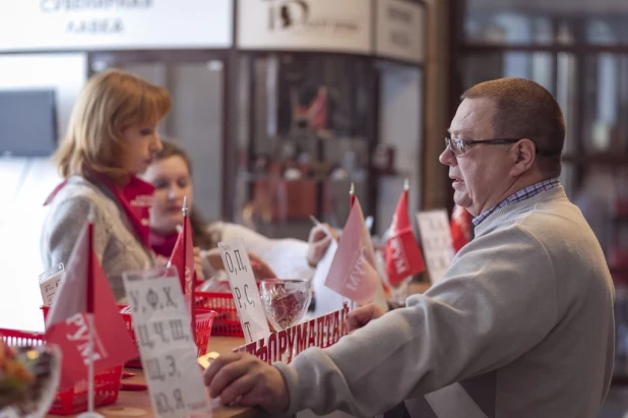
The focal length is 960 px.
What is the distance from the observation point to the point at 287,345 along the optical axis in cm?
199

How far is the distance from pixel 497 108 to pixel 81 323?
929 millimetres

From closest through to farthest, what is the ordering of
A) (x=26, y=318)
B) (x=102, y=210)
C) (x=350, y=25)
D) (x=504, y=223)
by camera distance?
(x=504, y=223) < (x=102, y=210) < (x=26, y=318) < (x=350, y=25)

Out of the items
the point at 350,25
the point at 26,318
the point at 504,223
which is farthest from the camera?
the point at 350,25

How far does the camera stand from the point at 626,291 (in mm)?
6598

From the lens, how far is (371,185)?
606 centimetres

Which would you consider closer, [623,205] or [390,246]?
[390,246]

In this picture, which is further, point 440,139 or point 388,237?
point 440,139

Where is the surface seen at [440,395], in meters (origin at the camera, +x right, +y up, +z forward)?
(0.26, -0.38, 1.95)

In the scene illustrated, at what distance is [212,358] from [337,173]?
4.18m

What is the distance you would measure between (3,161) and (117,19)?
1.15m

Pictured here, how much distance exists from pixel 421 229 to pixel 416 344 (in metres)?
1.78

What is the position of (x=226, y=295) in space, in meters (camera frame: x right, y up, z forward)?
(-0.22, -0.22, 2.43)

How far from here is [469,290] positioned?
1.73 m

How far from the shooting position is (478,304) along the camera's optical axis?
172 cm

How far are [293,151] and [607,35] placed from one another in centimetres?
241

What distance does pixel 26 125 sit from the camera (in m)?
5.90

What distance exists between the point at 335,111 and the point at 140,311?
4.61 metres

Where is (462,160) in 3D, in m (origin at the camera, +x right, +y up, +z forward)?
(0.31, 0.10, 2.00)

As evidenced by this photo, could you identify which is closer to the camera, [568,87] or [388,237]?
[388,237]

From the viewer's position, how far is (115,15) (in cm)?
583

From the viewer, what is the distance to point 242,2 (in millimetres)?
5691

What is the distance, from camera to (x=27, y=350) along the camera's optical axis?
135 cm
